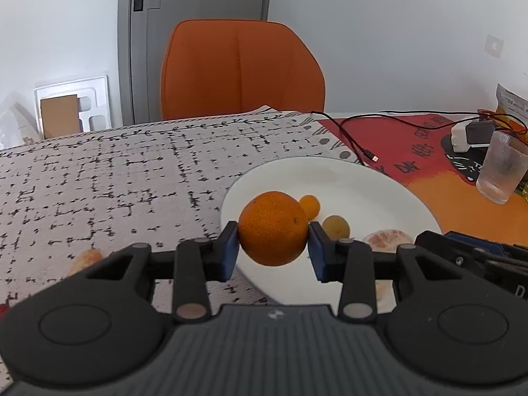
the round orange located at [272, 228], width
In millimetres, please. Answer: Maybe 34mm.
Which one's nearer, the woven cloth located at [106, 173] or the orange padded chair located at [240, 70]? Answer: The woven cloth, it seems.
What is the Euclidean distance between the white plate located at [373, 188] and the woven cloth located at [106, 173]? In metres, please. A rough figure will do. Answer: That's roughly 0.31m.
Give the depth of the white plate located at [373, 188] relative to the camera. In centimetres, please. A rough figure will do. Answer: It's about 30cm away.
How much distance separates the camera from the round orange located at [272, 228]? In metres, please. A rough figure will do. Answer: Its depth is about 0.13m.
